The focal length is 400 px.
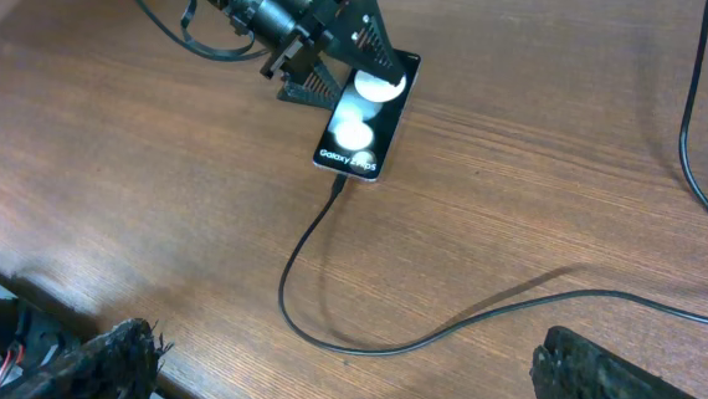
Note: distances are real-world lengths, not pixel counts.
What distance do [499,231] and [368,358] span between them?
15.6cm

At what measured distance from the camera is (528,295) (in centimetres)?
32.6

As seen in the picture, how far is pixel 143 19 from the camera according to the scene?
2.131 ft

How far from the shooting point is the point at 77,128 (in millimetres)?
563

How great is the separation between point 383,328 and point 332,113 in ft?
0.77

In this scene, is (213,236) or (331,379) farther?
(213,236)

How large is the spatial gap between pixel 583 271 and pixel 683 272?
6.9 centimetres

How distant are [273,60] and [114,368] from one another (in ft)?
1.08

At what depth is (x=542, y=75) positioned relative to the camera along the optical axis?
1.361ft

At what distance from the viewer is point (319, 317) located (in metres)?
0.36

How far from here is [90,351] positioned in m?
0.07

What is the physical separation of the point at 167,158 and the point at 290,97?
18.5 cm

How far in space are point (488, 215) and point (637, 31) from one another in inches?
10.13

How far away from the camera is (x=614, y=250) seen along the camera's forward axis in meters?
0.33

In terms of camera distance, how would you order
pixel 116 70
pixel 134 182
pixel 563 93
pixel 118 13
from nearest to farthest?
pixel 563 93 → pixel 134 182 → pixel 116 70 → pixel 118 13

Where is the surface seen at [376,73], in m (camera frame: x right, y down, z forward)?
(0.021, -0.112, 0.360)

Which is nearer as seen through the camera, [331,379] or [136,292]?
[331,379]

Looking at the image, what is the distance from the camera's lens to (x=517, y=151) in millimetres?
384

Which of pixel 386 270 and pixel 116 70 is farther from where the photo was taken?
pixel 116 70

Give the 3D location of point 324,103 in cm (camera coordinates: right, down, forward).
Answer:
(-3.2, -10.4, 43.8)

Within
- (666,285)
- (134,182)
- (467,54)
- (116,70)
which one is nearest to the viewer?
(666,285)

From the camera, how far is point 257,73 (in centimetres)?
52.0

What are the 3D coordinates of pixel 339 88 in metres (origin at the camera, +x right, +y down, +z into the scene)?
(-0.016, -0.124, 0.453)
